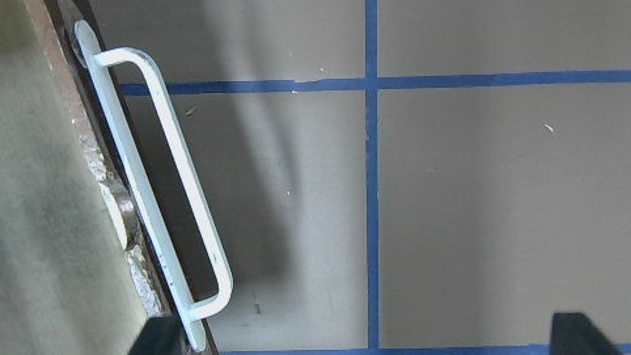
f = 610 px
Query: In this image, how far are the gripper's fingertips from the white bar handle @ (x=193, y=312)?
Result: 24.8 centimeters
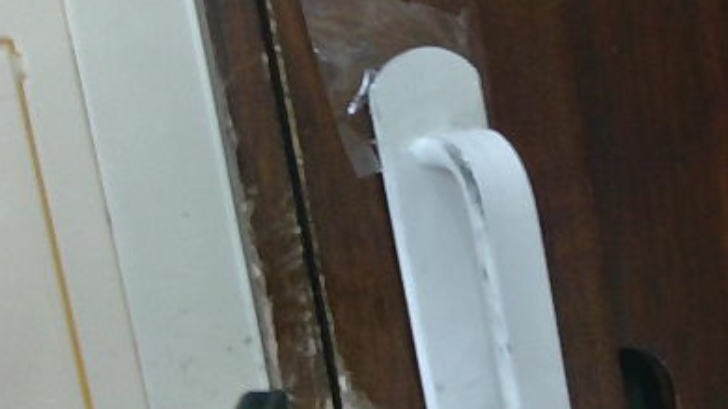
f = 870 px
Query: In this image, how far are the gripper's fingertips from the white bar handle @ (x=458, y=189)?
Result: 5.9 centimeters
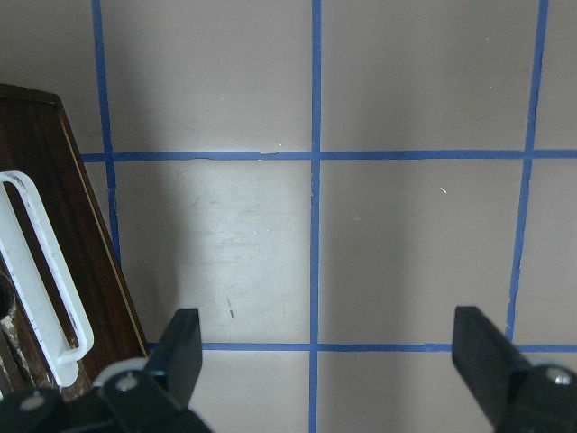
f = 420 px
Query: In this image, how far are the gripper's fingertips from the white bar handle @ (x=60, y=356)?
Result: 29.2 centimeters
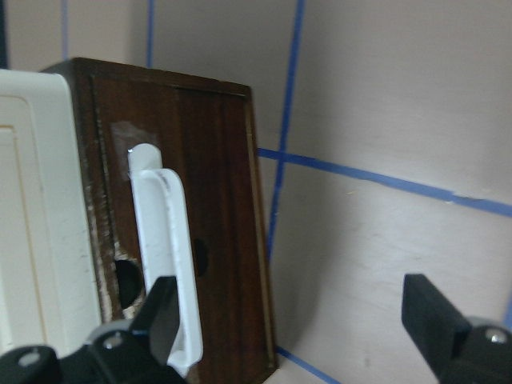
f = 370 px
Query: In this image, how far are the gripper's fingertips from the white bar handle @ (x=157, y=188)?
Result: 17.2 centimeters
